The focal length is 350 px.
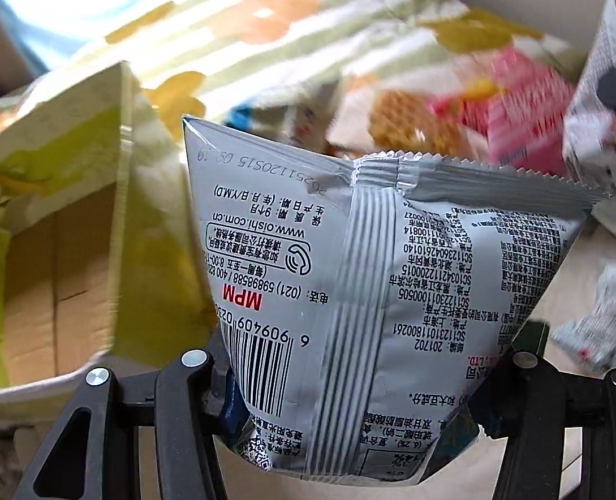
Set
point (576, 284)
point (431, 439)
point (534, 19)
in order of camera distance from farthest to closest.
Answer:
1. point (534, 19)
2. point (576, 284)
3. point (431, 439)

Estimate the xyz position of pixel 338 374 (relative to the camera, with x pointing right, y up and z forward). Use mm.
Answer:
(6, -27, 73)

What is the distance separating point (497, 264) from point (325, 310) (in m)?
0.04

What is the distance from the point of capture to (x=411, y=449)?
0.07 m

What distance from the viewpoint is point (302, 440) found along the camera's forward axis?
75 millimetres

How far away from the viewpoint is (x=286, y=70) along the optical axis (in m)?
0.68

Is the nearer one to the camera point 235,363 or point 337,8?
point 235,363

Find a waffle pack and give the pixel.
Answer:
[406, 124]

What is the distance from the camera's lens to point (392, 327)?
0.07 m

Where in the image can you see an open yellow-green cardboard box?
(22, 288)

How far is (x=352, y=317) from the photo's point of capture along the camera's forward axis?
72 mm

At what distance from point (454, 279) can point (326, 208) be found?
32mm

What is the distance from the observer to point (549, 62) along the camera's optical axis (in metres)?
0.48

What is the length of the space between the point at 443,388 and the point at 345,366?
0.90 inches

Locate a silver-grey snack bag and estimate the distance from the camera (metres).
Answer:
(378,288), 0.071 metres

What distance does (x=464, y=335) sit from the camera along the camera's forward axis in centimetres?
6.9

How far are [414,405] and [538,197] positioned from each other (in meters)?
0.06

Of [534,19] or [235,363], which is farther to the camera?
[534,19]

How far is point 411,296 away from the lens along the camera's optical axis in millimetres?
70

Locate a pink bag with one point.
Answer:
(525, 113)

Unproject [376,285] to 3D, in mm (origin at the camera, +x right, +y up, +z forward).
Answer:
(14, -7, 71)
